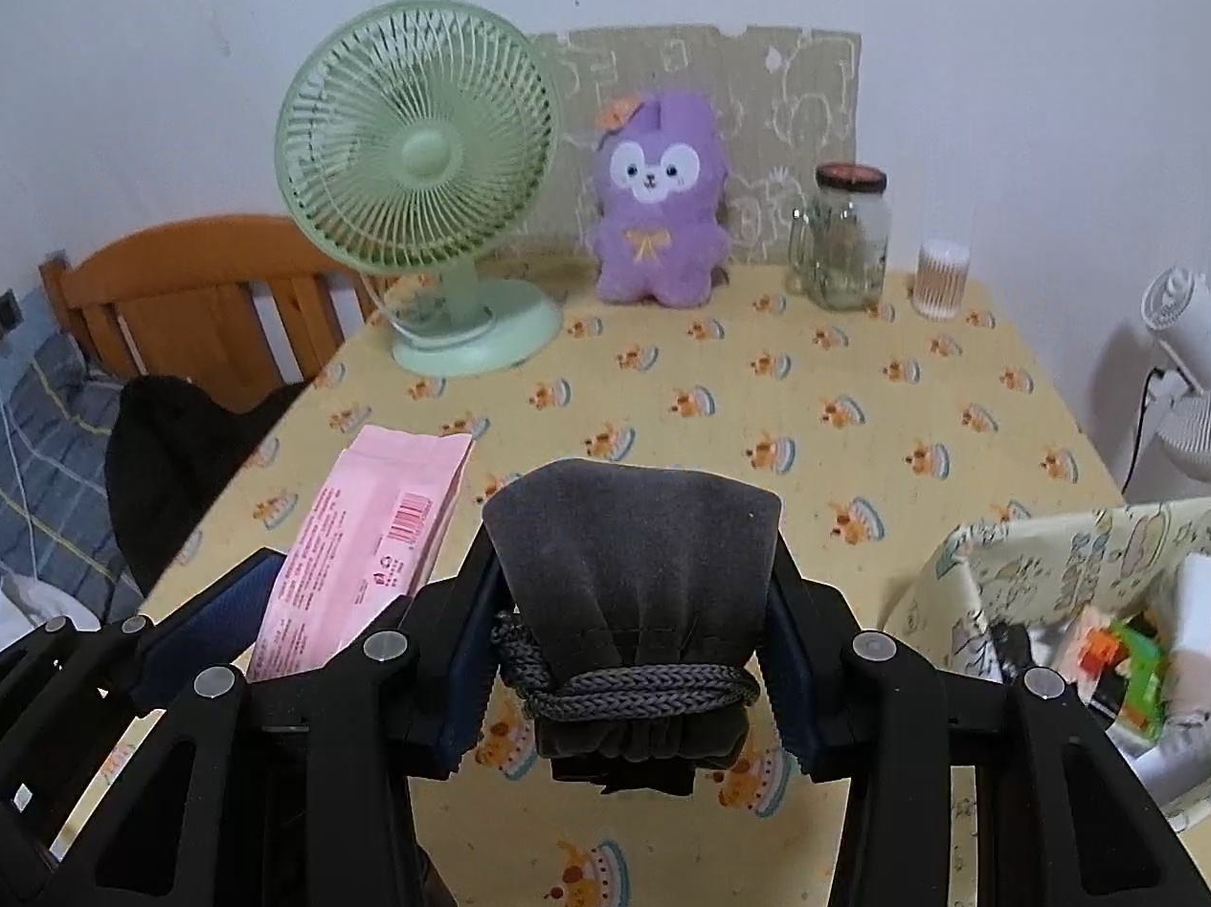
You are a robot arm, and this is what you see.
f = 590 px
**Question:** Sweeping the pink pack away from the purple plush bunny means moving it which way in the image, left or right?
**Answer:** left

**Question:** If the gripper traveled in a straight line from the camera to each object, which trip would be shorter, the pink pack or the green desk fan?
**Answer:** the pink pack

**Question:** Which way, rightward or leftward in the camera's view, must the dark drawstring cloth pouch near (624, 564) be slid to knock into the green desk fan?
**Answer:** leftward

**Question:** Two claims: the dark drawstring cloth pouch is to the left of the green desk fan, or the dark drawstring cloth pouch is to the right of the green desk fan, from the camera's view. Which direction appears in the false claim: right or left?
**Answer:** left

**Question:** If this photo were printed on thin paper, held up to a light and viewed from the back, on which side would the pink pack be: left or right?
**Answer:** right

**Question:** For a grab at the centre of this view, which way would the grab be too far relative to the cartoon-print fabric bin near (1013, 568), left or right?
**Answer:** left

